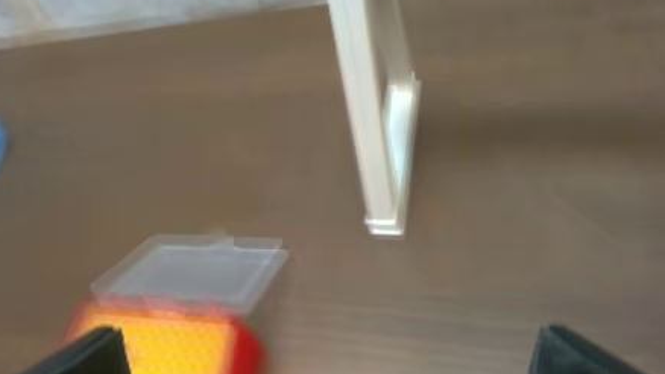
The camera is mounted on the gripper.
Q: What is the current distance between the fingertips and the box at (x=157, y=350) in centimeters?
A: My estimate: 26 centimetres.
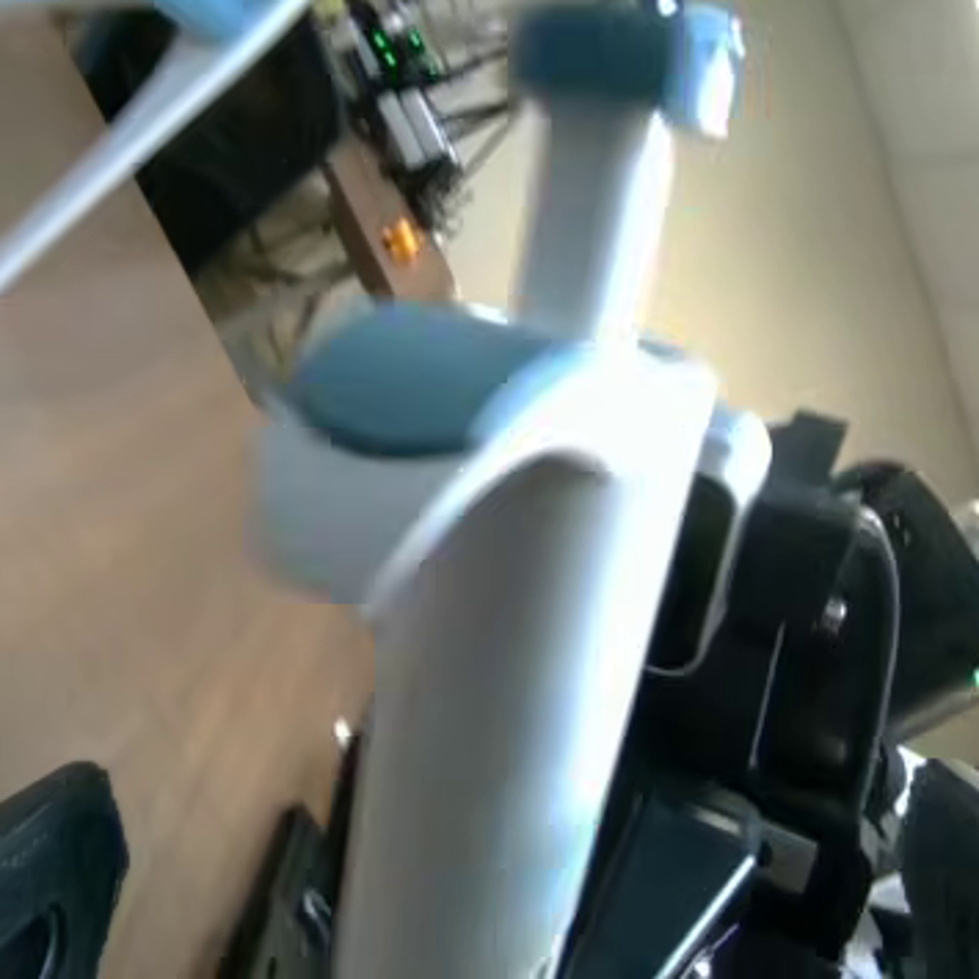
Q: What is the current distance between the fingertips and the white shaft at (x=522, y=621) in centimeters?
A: My estimate: 3 centimetres.
